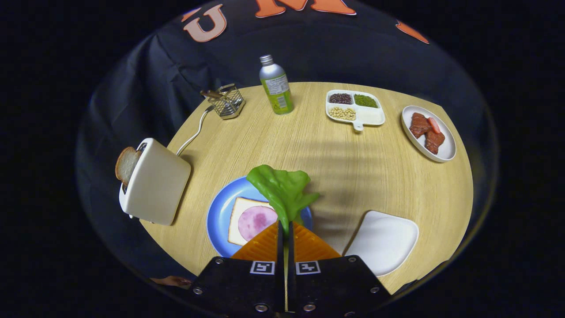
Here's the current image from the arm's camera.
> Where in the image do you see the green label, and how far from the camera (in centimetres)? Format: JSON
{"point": [276, 86], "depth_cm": 30.1}
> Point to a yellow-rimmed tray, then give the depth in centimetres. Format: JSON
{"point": null, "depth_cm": null}
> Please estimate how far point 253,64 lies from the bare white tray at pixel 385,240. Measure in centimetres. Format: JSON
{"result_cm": 86.9}
